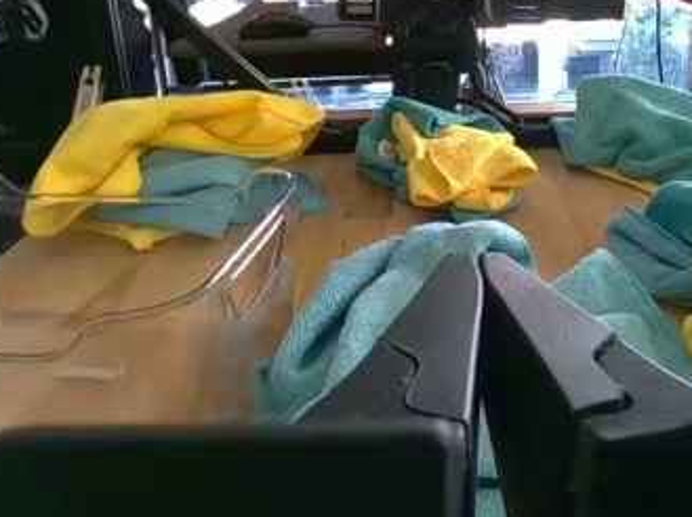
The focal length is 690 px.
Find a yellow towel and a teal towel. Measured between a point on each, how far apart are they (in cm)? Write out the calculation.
Yellow towel: at (470, 164), depth ≈ 58.3 cm
Teal towel: at (211, 177), depth ≈ 55.8 cm
Difference in the image plane ≈ 21.3 cm
Depth difference = 58.3 - 55.8 = 2.5 cm
Distance = sqrt(difference in the image plane^2 + depth difference^2) = sqrt(21.3^2 + 2.5^2) = 21.4 cm
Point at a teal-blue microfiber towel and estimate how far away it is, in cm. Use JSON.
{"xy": [646, 131], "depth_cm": 64.3}
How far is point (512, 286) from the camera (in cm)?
9.0
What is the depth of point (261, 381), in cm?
33.6
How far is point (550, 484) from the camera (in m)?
0.068
